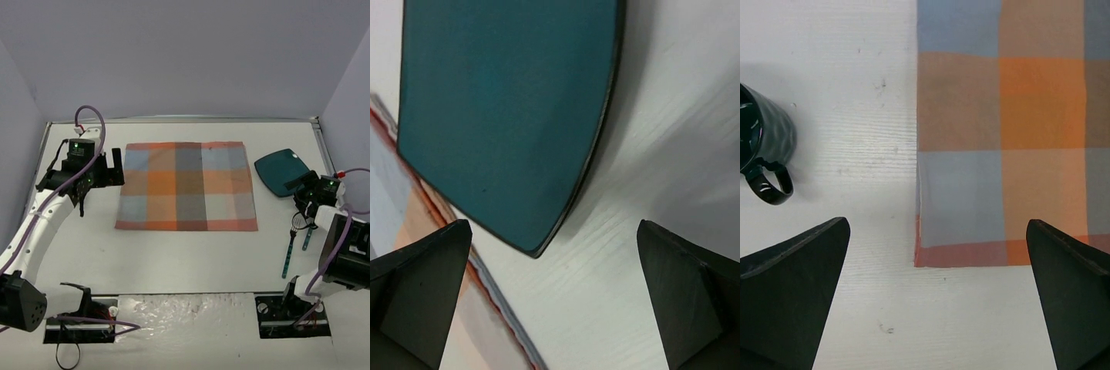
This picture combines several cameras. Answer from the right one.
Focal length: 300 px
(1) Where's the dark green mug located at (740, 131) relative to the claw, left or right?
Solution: Left
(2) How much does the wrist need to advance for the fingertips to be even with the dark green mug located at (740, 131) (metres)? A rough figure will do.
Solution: 0.16 metres
